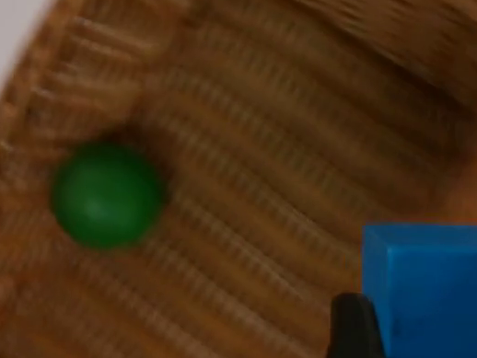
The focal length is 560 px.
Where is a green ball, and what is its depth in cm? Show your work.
Pixel: (107, 196)
Edges: (69, 233), (144, 157)
Size in the image = sqrt((144 - 69)^2 + (233 - 157)^2) = 107 px
Physical size: about 4.1 cm
Depth = focal length * physical size / size in the image = 560 * 4.1 / 107 = 21.5 cm
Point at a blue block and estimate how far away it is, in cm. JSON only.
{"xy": [471, 305], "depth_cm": 10.2}
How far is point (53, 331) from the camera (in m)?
0.257
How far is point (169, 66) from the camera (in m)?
0.247
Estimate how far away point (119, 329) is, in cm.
25.4
